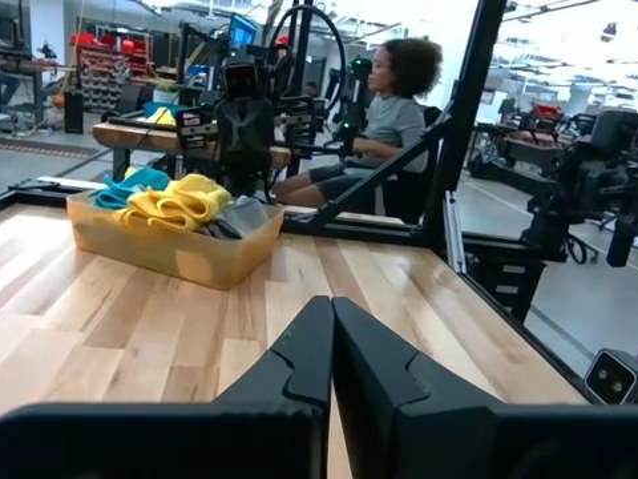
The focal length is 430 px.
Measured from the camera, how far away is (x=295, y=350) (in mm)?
73

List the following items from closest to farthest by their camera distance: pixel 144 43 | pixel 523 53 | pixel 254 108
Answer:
pixel 254 108, pixel 144 43, pixel 523 53

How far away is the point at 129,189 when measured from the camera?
1.871 feet

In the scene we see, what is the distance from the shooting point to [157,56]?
4126 millimetres

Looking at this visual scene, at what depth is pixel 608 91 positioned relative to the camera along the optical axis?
4.563 metres

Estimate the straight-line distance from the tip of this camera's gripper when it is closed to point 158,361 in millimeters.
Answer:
326

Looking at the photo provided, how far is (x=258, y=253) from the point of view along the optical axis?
1.946 ft

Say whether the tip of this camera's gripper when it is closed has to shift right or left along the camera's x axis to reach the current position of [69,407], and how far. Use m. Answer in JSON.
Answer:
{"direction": "left", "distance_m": 0.024}

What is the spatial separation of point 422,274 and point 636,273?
4391mm

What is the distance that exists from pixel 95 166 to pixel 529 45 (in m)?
4.669

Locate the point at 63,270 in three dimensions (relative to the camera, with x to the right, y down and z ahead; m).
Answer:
(-0.314, 0.038, 0.510)

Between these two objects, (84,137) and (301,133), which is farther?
(84,137)

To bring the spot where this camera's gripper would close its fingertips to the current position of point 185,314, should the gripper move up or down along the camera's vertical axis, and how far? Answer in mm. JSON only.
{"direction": "down", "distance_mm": 63}

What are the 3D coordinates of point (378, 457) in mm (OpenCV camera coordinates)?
(9, 34, 67)

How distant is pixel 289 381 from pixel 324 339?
0.017m

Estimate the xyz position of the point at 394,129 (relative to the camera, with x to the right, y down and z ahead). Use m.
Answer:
(0.323, -0.474, 1.886)

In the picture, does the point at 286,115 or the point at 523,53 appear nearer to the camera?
the point at 286,115

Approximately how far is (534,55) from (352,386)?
5.498 meters

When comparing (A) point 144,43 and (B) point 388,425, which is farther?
(A) point 144,43

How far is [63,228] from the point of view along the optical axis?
63.3 cm

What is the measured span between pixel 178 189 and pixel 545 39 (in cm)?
521.2

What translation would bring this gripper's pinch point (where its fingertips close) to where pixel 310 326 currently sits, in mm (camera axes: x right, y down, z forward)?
(-6, -3, -25)

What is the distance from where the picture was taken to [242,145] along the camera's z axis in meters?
0.596

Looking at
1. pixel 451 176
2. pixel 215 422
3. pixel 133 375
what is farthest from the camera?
pixel 451 176

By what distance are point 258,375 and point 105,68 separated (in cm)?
499.7

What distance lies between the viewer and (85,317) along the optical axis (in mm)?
428

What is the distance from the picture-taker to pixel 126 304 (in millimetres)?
464
